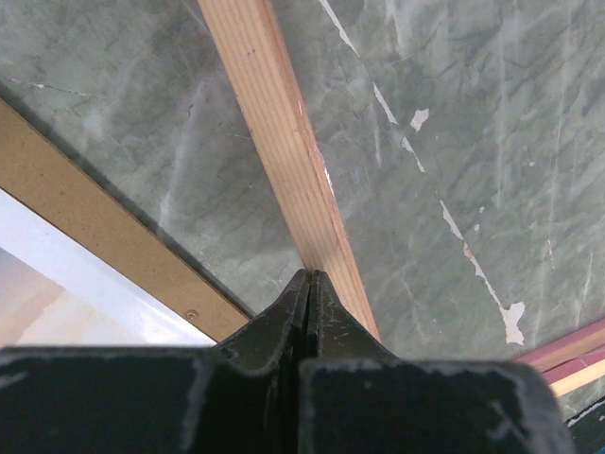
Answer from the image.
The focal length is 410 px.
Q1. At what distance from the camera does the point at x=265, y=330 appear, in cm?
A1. Roughly 9.0 cm.

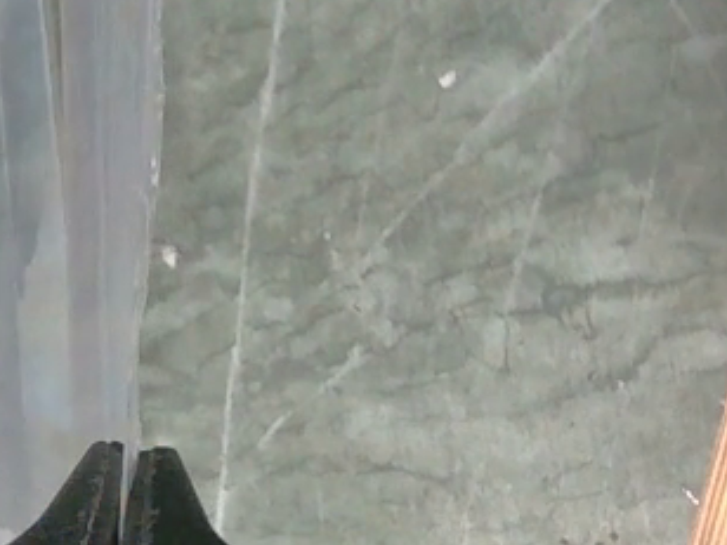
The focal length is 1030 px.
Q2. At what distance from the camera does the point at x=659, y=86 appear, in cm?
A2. Roughly 20.5 cm.

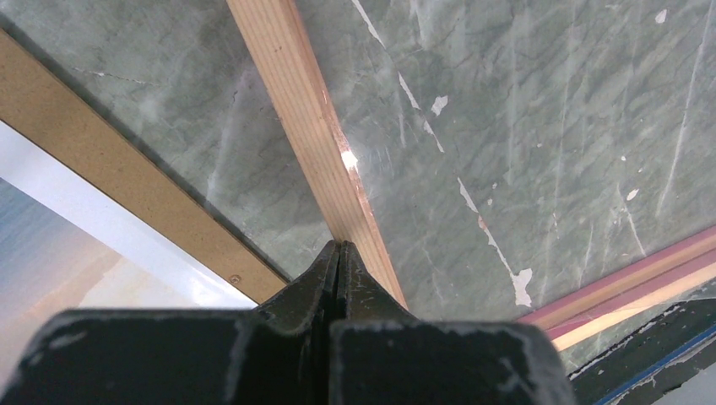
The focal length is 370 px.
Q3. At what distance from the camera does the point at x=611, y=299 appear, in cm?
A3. Roughly 23.9 cm.

